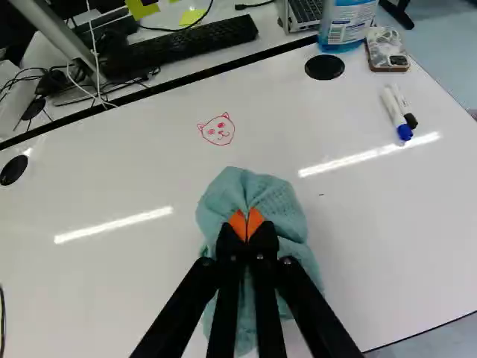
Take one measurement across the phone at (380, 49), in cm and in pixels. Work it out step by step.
True span ≈ 8.5 cm
Edges: (366, 49), (405, 49)
Span in the image = 405 − 366 = 39 px
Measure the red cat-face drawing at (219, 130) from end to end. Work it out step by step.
True span ≈ 6.9 cm
Edges: (204, 137), (233, 125)
Span in the image = √((233 − 204)² + (137 − 125)²) = 31 px
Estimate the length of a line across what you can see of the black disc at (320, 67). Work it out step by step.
True span ≈ 9.0 cm
Edges: (305, 67), (344, 67)
Span in the image = 344 − 305 = 39 px
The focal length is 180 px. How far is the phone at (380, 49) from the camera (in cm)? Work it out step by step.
Distance from the camera = focal length × true span / span in the image = 180 × 8.5 / 39 = 39.2 cm
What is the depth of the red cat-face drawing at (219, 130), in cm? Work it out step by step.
Distance from the camera = focal length × true span / span in the image = 180 × 6.9 / 31 = 40.1 cm
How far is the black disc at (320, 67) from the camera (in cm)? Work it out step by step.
Distance from the camera = focal length × true span / span in the image = 180 × 9.0 / 39 = 41.5 cm
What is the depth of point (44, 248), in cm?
33.3
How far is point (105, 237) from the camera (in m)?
0.325
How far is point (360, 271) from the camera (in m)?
0.252
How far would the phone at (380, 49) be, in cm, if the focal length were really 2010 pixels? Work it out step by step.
Distance from the camera = focal length × true span / span in the image = 2010 × 8.5 / 39 = 438.1 cm
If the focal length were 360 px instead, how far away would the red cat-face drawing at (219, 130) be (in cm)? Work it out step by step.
Distance from the camera = focal length × true span / span in the image = 360 × 6.9 / 31 = 80.1 cm
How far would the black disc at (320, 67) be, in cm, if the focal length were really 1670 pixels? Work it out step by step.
Distance from the camera = focal length × true span / span in the image = 1670 × 9.0 / 39 = 385.4 cm
